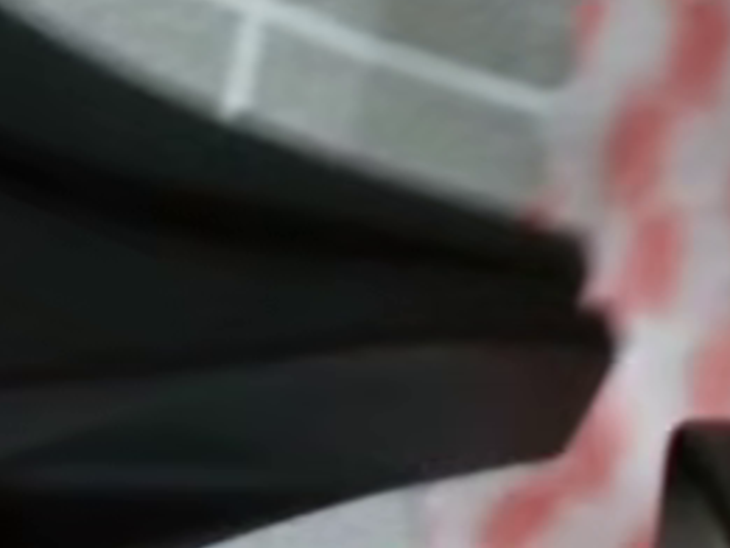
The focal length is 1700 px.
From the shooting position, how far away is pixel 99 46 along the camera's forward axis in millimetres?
216

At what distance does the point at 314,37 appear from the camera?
19.6 cm

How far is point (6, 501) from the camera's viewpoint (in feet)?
0.47

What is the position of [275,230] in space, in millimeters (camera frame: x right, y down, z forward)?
(-7, -3, 136)

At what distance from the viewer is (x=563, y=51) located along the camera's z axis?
17.8 cm

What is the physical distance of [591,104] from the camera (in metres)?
0.18

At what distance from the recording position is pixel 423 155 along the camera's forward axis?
19.0cm

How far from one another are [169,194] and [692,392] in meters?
0.06

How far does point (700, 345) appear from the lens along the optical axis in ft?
0.56

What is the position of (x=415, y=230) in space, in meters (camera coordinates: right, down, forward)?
(0.004, -0.004, 0.140)

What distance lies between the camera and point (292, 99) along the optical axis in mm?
199

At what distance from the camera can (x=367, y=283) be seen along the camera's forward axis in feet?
0.45

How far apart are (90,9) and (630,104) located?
0.08 meters

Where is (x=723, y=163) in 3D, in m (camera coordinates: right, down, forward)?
(0.034, -0.011, 0.169)
